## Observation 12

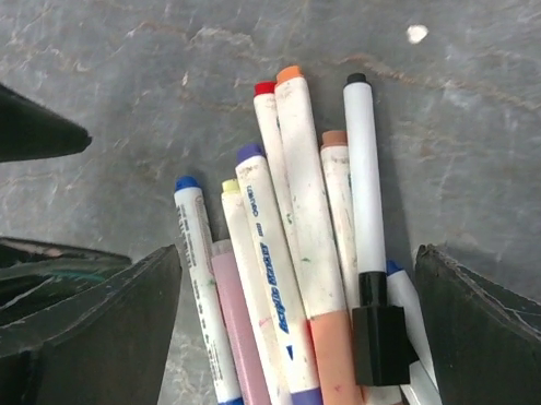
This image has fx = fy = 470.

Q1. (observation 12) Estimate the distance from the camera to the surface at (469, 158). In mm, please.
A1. 146 mm

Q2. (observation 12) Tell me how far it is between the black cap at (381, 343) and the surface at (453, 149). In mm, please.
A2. 66 mm

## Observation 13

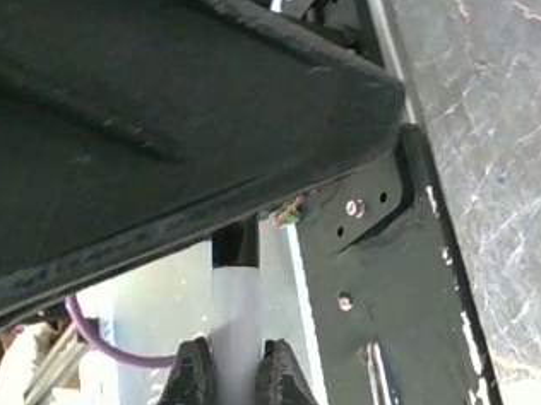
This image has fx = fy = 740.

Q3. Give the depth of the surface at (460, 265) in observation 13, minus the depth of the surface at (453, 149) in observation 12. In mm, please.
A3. 210 mm

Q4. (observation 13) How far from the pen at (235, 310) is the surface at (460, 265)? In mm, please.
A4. 255 mm

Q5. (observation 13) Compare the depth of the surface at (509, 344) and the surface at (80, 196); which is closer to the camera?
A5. The surface at (80, 196)

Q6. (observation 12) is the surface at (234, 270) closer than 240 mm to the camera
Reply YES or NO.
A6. YES

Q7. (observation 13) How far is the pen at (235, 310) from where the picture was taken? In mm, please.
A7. 124 mm

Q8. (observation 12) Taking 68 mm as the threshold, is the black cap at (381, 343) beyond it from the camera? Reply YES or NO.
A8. YES

